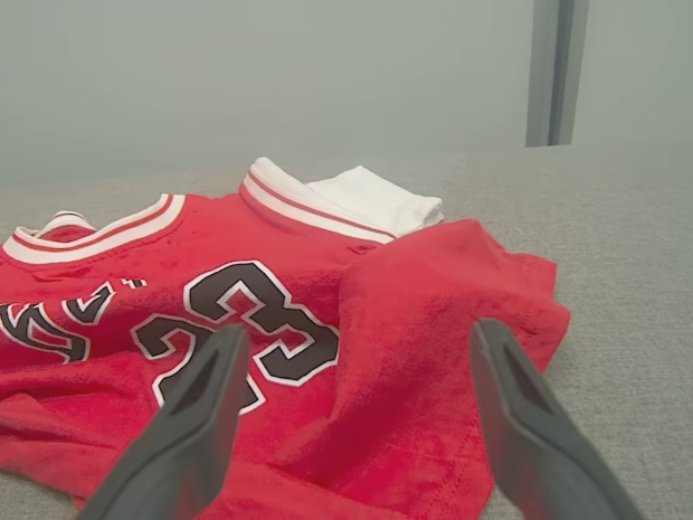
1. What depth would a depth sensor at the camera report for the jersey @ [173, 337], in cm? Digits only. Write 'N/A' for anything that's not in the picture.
26.5
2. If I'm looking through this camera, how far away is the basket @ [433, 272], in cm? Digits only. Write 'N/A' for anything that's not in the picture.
N/A
